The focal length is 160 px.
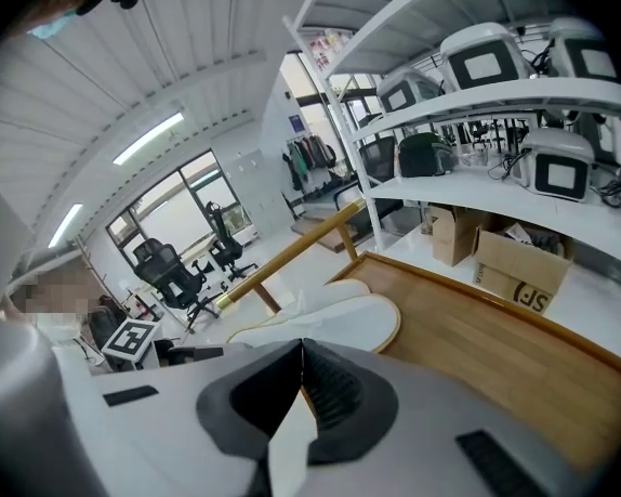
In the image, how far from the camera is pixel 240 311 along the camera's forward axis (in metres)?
1.67

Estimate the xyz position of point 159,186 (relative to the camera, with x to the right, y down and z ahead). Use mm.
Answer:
(-3550, -1547, 2928)

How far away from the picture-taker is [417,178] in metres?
0.91

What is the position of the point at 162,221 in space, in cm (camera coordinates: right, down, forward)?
(-359.2, -73.2, 315.0)

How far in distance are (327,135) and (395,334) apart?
5265 millimetres

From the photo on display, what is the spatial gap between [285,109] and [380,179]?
12.131 feet

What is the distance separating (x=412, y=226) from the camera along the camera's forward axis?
1.49m

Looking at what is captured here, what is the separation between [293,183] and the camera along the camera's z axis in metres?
3.83

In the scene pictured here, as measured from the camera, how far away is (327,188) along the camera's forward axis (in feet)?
12.90

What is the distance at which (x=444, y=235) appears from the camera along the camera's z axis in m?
0.76

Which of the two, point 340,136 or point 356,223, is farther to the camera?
point 340,136

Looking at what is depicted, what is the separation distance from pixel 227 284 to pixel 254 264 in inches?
26.38

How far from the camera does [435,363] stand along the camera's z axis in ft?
0.50

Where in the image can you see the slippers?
(326, 315)

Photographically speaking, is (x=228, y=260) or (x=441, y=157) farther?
(x=228, y=260)

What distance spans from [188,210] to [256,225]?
1.80m

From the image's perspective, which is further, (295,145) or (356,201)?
(295,145)

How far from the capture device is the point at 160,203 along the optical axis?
303.4 centimetres
